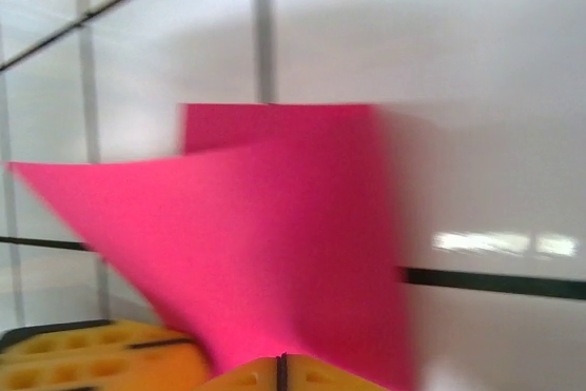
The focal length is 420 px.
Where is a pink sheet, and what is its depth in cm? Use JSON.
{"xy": [256, 237], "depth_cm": 11.2}
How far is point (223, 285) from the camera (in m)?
0.125
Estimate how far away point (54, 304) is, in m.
0.222
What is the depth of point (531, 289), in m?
0.084
